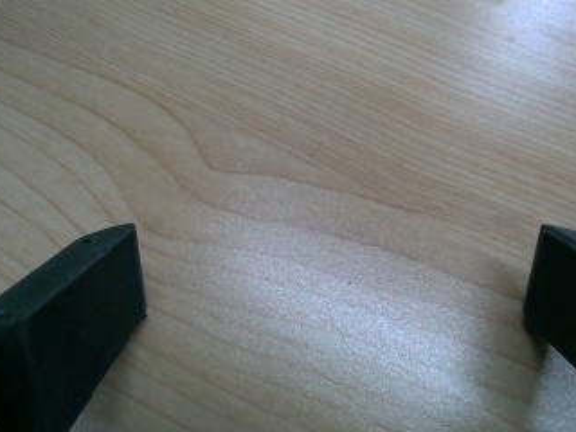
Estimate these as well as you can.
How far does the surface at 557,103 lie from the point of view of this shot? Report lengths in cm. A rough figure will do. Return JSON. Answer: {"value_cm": 12}
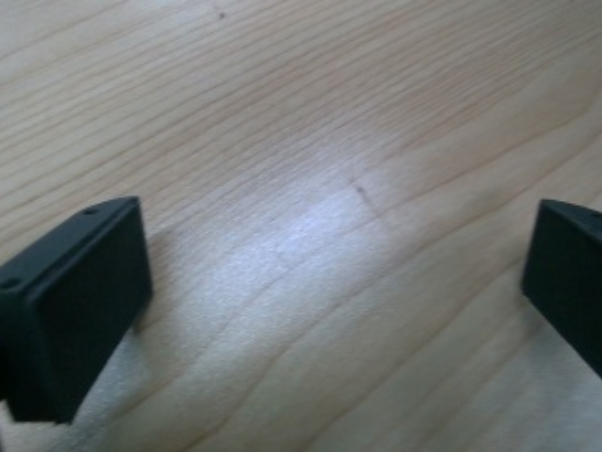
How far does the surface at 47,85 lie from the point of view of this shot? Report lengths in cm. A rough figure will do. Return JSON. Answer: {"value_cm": 12}
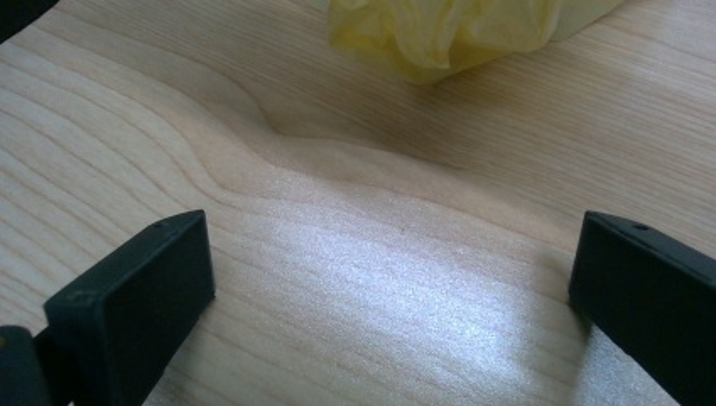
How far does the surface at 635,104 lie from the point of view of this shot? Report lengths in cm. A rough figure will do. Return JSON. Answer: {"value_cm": 12}
